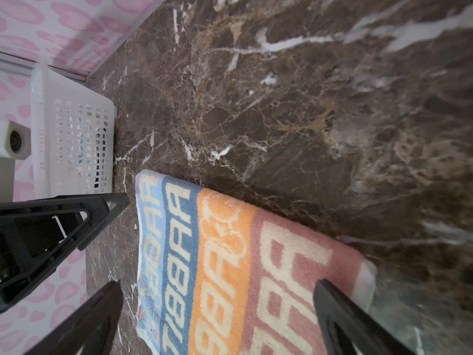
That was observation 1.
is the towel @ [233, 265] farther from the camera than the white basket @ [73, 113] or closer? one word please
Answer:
closer
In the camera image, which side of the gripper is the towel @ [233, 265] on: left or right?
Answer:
right
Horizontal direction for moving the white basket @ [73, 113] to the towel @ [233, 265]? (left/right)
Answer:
right
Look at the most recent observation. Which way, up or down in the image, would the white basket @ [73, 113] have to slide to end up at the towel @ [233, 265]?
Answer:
down
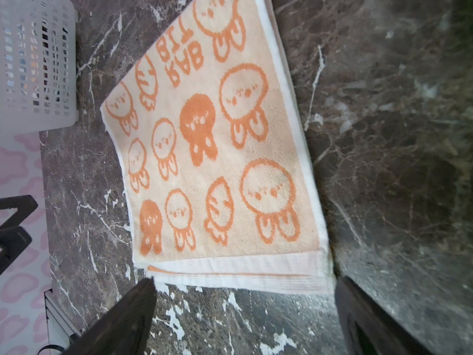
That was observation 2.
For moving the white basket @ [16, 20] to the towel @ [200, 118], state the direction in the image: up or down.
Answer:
down
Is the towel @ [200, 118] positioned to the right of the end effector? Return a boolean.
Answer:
false
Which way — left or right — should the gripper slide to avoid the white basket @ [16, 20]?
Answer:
right
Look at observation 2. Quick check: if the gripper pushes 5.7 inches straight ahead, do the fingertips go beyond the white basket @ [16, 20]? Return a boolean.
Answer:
false
